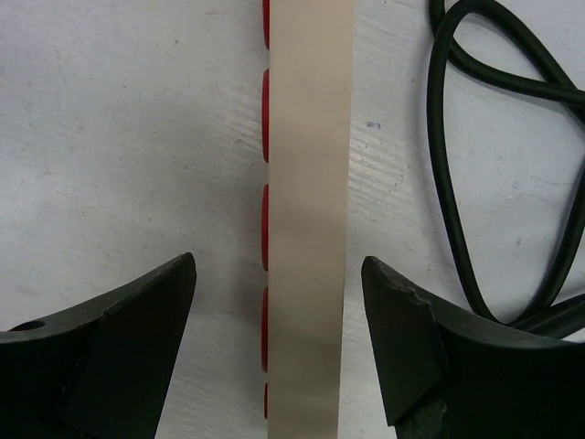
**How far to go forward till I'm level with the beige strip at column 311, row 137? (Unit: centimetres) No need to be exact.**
Around 2 cm

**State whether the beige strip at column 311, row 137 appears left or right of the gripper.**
Right

